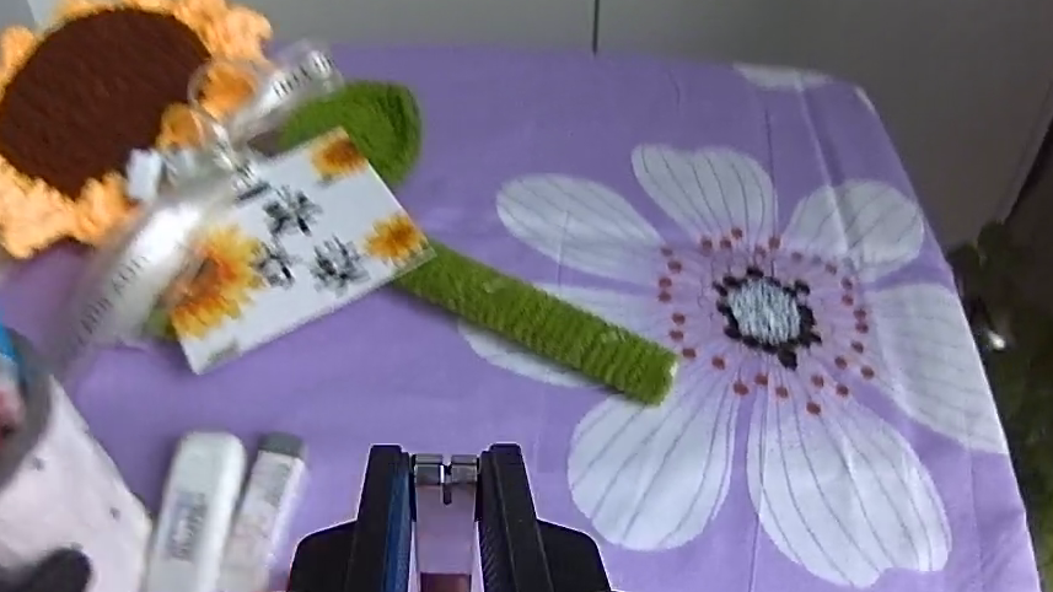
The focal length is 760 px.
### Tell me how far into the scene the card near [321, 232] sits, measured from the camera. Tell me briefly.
About 318mm.

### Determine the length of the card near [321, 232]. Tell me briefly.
Probably 108mm.

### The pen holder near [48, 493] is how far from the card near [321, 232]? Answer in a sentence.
I get 167mm.

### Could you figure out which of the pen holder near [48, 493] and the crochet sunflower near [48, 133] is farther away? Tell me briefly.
the crochet sunflower

